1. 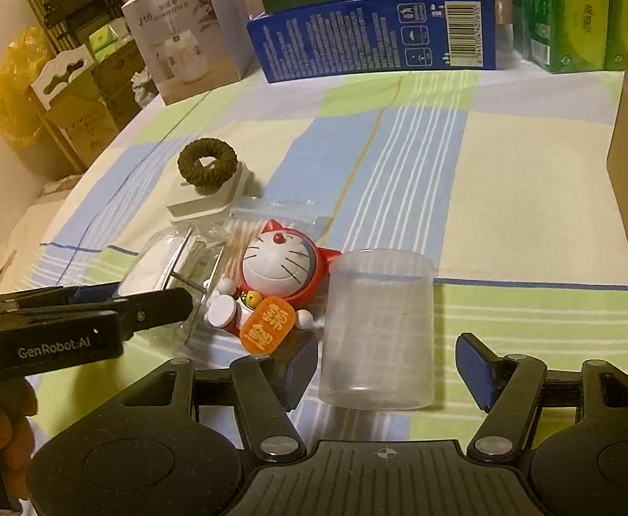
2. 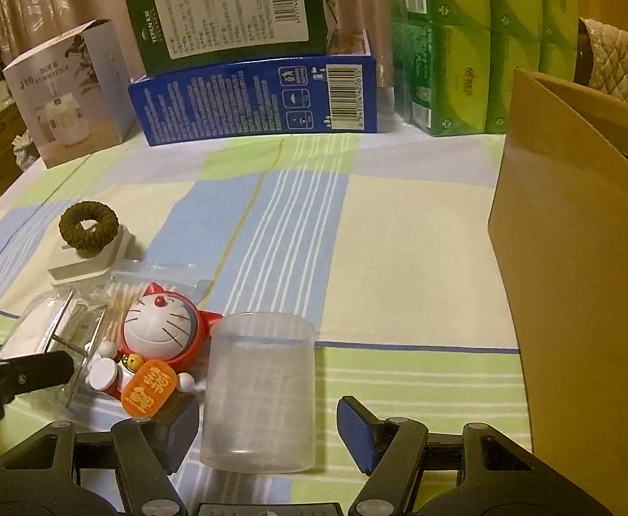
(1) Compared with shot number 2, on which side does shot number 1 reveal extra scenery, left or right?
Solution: left
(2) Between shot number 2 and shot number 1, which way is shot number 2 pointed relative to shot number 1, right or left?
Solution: right
